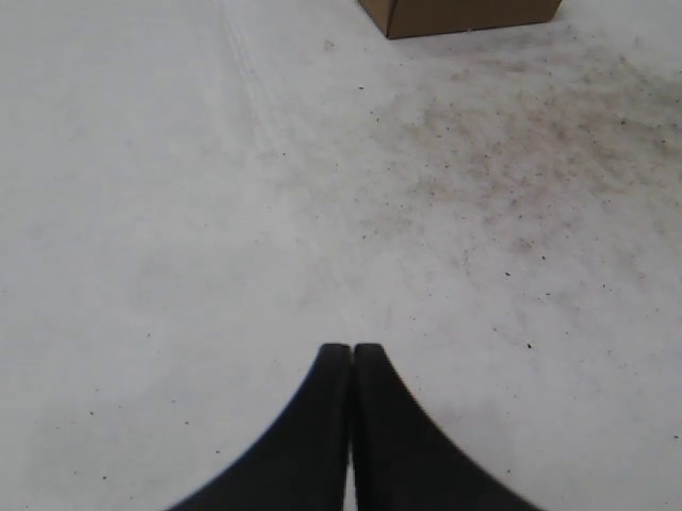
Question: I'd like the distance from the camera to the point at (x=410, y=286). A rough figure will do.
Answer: 24 cm

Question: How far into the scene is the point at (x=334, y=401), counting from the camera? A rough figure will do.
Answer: 9 cm

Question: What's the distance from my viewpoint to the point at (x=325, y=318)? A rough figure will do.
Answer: 22 cm

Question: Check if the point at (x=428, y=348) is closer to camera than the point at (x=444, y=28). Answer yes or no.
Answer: Yes

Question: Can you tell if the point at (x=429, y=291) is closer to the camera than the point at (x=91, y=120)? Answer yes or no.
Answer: Yes

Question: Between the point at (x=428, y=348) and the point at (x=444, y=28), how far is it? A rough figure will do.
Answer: 27 cm

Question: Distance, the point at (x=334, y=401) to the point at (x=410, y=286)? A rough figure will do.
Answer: 16 cm

